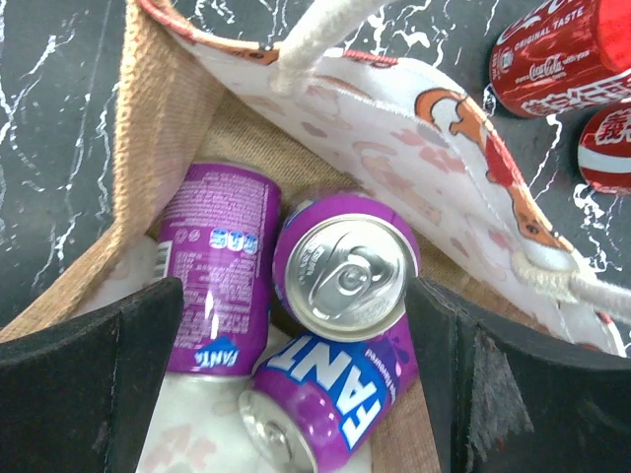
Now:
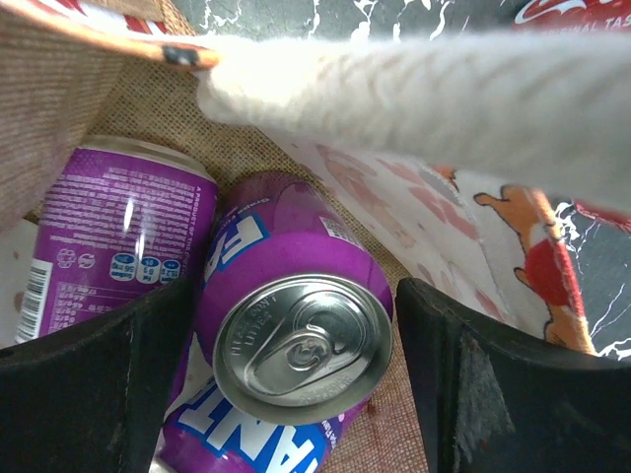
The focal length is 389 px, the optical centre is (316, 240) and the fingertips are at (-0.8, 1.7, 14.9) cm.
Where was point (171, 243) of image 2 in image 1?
[250, 223]
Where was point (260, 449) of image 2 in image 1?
[333, 382]
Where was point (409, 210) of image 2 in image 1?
[427, 179]
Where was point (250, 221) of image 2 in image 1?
[306, 201]
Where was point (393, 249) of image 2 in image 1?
[428, 232]
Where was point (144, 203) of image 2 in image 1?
[230, 194]
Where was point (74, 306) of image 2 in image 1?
[187, 267]
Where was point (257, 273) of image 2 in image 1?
[309, 221]
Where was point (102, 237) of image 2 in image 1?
[203, 219]
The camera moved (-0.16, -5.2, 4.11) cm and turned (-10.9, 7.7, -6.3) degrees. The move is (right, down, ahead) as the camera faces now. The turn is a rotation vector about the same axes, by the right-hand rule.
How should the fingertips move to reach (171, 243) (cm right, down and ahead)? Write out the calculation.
Same point in image 1: (250, 223)
Lens distortion: small
Without the rotation = (250, 223) rotated by (10.9, -7.7, 6.3) degrees = (198, 135)
Shift in y = 135 - 243 = -108 px
Pixels from centre = 135 - 240 = -105 px
Depth = (focal length * move down - pixels from centre * move ahead) / shift = (389 * (-5.2) - (-105) * 4.11) / (-108) = (-2022.8 - (-431.55)) / (-108) = -1591.25 / (-108) = 14.7 cm
Right of the camera = (x - centre x) * depth / focal length = (171 - 316) * 14.7 / 389 = -5.5 cm
Down from the camera = (y - centre y) * depth / focal length = (243 - 240) * 14.7 / 389 = 0.1 cm
From the fingertips = (right, down, depth) - fingertips = (-5.5, 0.1, 14.7) - (-0.8, 1.7, 14.9) = (-4.7, -1.6, -0.2) cm
Is that point where the fingertips would close? maybe
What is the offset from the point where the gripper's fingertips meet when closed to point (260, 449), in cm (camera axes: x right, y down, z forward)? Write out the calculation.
Same point in image 1: (333, 382)
Lens distortion: small
Without the rotation = (333, 382) rotated by (10.9, -7.7, 6.3) degrees = (270, 301)
Shift in y = 301 - 449 = -148 px
Pixels from centre = 301 - 240 = 61 px
Depth = (focal length * move down - pixels from centre * move ahead) / shift = (389 * (-5.2) - 61 * 4.11) / (-148) = (-2022.8 - 250.71) / (-148) = -2273.51 / (-148) = 15.4 cm
Right of the camera = (x - centre x) * depth / focal length = (260 - 316) * 15.4 / 389 = -2.2 cm
Down from the camera = (y - centre y) * depth / focal length = (449 - 240) * 15.4 / 389 = 8.3 cm
From the fingertips = (right, down, depth) - fingertips = (-2.2, 8.3, 15.4) - (-0.8, 1.7, 14.9) = (-1.4, 6.6, 0.5) cm
Is that point where the fingertips would close? no
